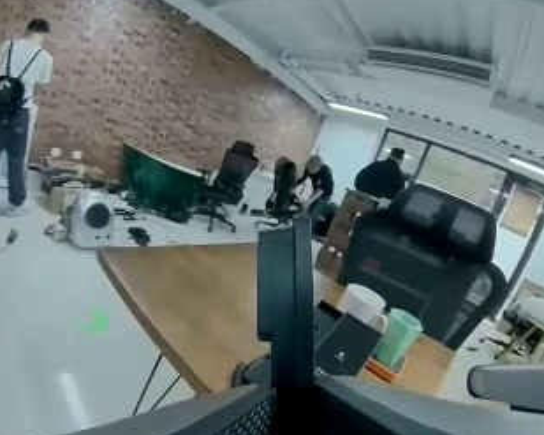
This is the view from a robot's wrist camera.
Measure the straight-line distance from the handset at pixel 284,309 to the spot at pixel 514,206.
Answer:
I'd say 15.6 ft.
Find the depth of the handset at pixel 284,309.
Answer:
It's about 0.3 ft away.
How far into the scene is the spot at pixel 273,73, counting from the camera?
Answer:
Somewhere near 13.3 ft.
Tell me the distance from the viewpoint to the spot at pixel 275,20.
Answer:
I'd estimate 9.8 ft.
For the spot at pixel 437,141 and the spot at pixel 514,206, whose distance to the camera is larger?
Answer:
The spot at pixel 437,141 is further away.
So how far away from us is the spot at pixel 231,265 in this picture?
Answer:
2.2 ft from the camera.
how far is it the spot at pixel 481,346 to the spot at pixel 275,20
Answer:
I get 15.1 ft.
